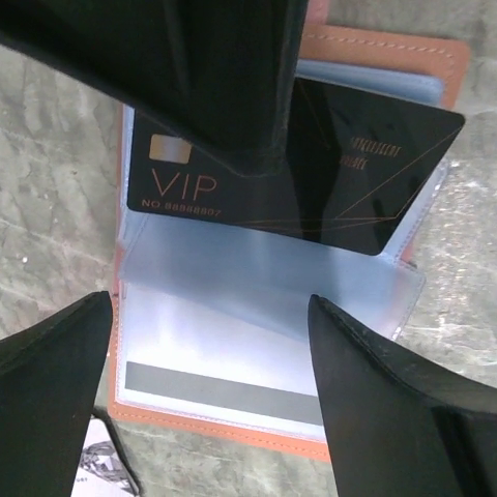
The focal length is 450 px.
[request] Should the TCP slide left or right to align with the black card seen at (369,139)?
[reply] right
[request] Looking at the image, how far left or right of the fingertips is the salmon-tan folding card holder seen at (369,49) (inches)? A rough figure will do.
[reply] right: 2 inches
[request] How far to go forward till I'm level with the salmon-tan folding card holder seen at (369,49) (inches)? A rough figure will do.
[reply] approximately 2 inches
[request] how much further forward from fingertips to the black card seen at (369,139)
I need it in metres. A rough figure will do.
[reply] approximately 0.02 metres
